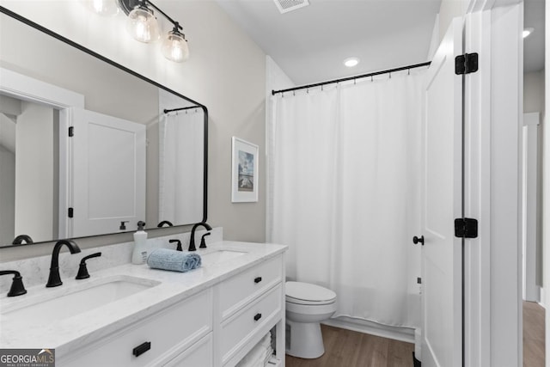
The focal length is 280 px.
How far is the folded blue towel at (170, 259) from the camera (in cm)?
116.2
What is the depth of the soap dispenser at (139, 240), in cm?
129.7
